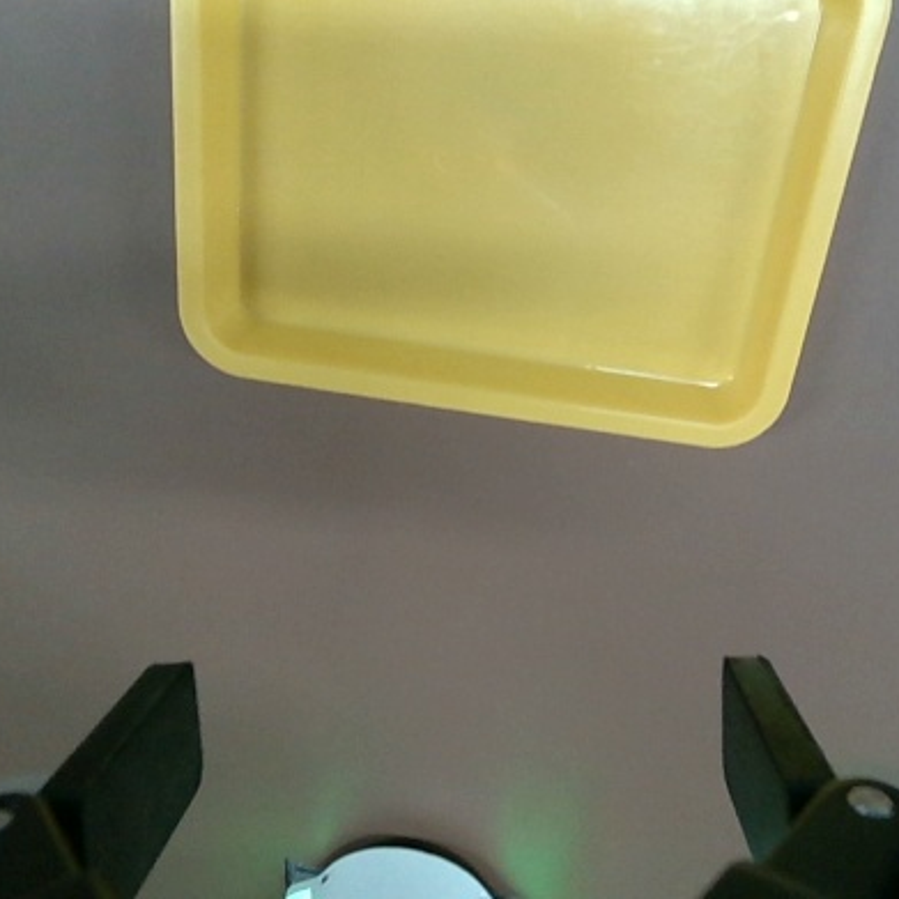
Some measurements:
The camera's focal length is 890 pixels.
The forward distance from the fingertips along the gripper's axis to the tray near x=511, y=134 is 31.3 cm.
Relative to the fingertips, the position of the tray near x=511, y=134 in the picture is higher.
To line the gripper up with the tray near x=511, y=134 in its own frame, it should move 0.9 cm right and 13.6 cm up.
